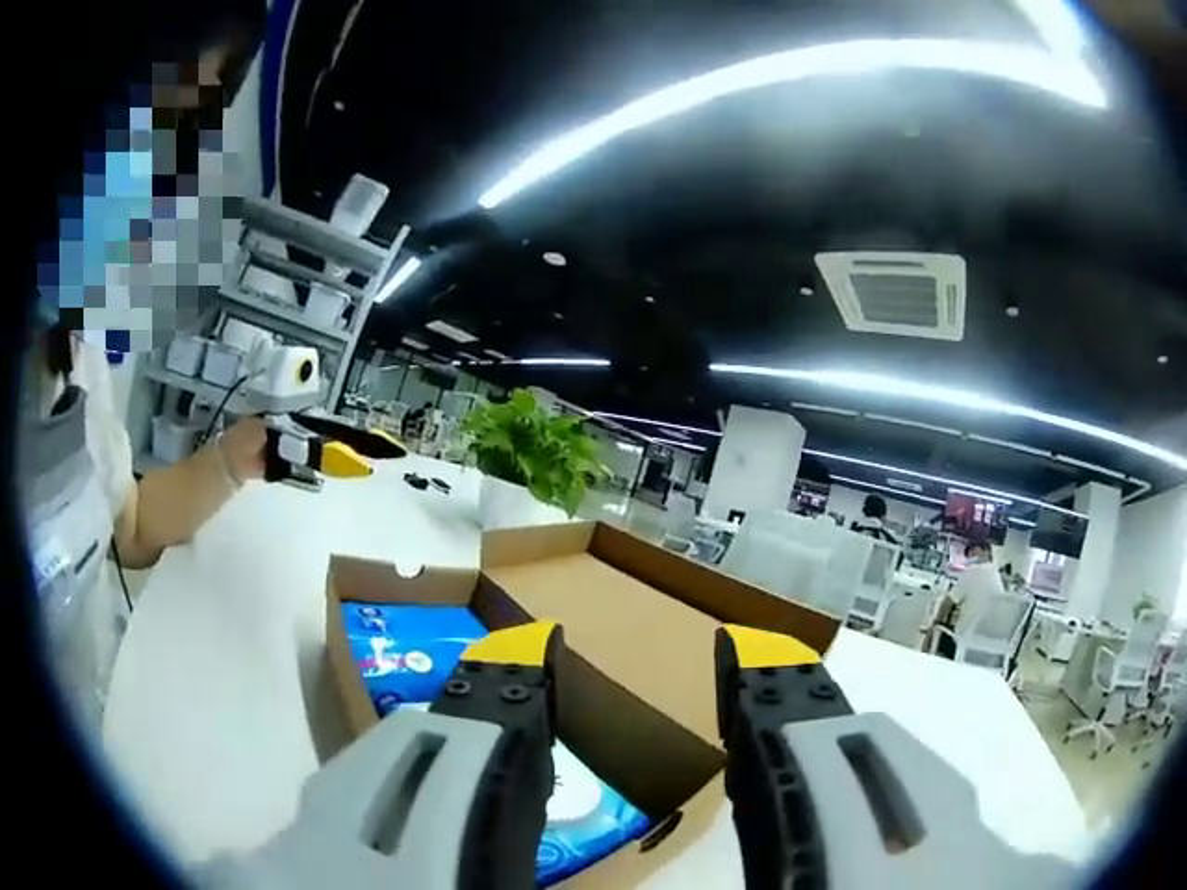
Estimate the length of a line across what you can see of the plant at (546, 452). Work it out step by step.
Real span ≈ 32.4 cm
Opposite edges: (471, 413), (595, 479)
Span in pixels = √((595 − 471)² + (479 − 413)²) = 140 px
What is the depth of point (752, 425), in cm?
497.8
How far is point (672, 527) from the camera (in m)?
3.120
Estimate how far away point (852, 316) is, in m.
2.306
